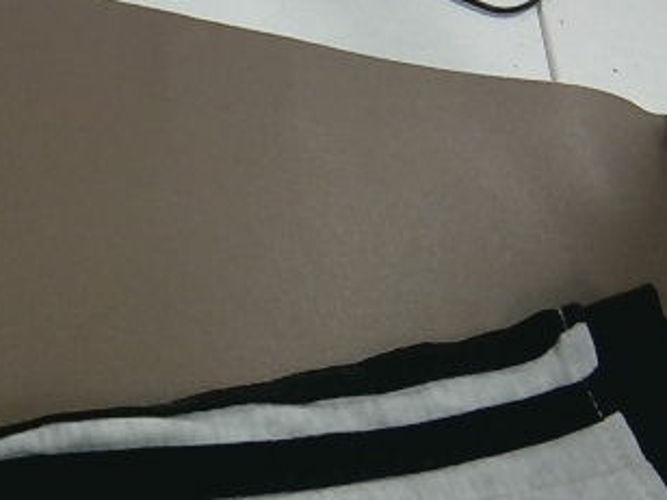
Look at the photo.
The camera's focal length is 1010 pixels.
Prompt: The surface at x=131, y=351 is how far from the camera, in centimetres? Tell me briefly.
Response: From the viewpoint of this photo, the surface at x=131, y=351 is 22.9 cm away.

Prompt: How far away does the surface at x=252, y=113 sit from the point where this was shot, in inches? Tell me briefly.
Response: From the lens, the surface at x=252, y=113 is about 11.1 in away.

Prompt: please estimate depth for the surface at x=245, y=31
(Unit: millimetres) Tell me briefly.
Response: Looking through the camera, the surface at x=245, y=31 is about 301 mm away.

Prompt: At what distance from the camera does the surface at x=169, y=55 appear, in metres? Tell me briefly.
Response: The surface at x=169, y=55 sits 0.285 m from the camera.

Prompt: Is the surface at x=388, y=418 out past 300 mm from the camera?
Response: No

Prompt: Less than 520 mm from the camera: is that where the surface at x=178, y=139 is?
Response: Yes

